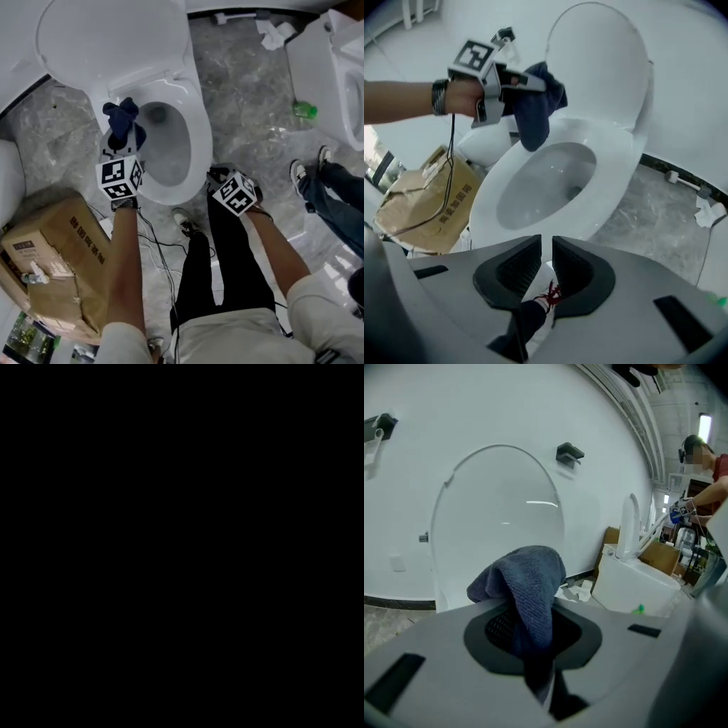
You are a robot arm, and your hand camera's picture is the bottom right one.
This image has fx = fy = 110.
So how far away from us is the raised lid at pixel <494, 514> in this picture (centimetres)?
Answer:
21.9 centimetres
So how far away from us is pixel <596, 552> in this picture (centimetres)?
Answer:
125.3 centimetres
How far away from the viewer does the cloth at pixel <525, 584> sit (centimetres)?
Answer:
7.4 centimetres
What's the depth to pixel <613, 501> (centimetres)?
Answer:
114.2 centimetres
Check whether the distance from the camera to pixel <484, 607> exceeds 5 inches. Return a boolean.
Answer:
false
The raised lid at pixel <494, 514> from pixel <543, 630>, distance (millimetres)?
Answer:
233 millimetres
